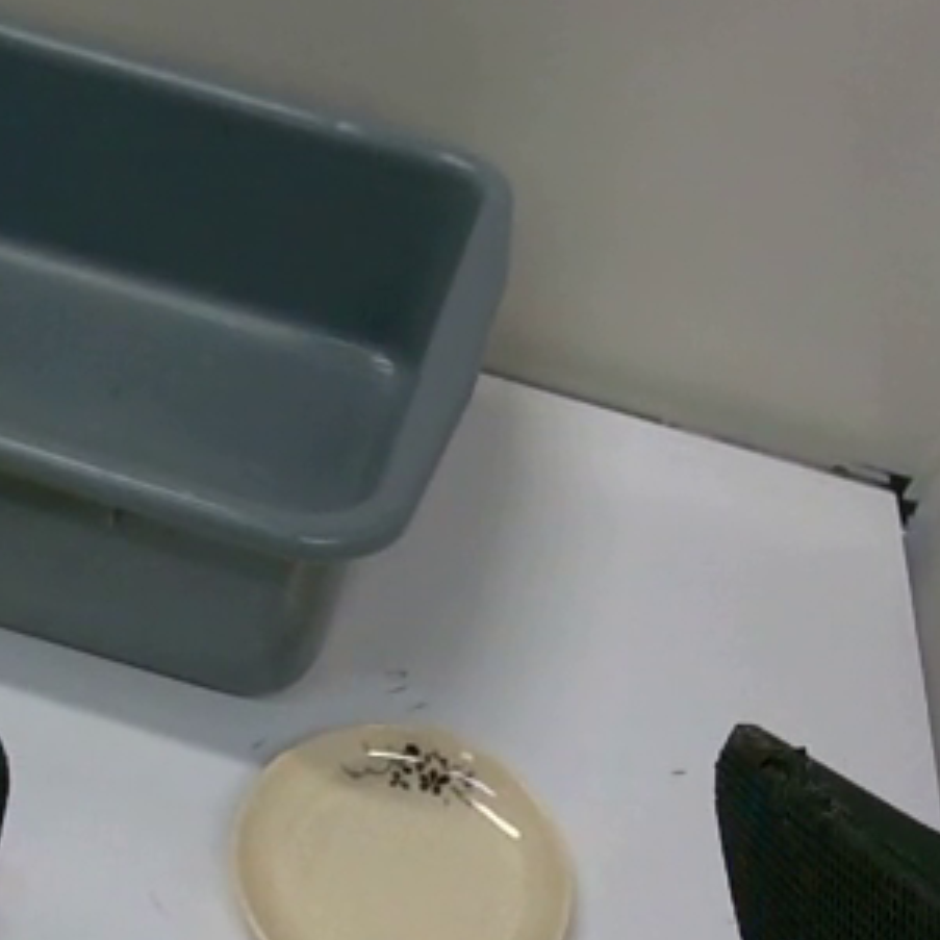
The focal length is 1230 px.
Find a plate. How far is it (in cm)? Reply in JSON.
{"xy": [401, 866], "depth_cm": 54.6}
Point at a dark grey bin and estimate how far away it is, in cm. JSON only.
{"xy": [42, 335], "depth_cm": 76.1}
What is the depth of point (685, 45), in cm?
68.7
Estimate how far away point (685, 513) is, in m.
0.768
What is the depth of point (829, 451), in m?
0.853
